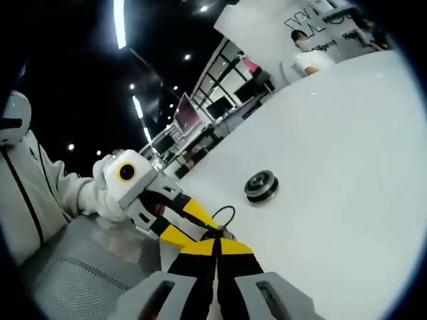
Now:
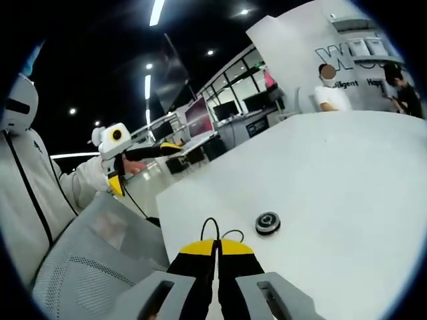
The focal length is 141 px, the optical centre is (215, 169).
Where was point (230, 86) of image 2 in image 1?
[218, 84]
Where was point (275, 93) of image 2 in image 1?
[262, 76]
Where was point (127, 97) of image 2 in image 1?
[122, 121]
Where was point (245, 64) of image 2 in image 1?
[225, 58]
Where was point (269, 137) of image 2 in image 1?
[261, 114]
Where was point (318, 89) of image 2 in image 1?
[298, 56]
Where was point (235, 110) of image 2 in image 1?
[229, 105]
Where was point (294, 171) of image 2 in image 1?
[286, 128]
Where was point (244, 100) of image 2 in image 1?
[235, 93]
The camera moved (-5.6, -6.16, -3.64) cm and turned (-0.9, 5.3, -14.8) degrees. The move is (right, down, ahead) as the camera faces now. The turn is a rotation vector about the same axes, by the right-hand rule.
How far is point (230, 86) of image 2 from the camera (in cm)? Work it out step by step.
Same point in image 1: (218, 84)
Lens distortion: too large to triangulate
Depth ≈ 364.0 cm
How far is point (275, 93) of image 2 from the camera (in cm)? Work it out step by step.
Same point in image 1: (262, 76)
Lens distortion: too large to triangulate
Depth ≈ 200.4 cm
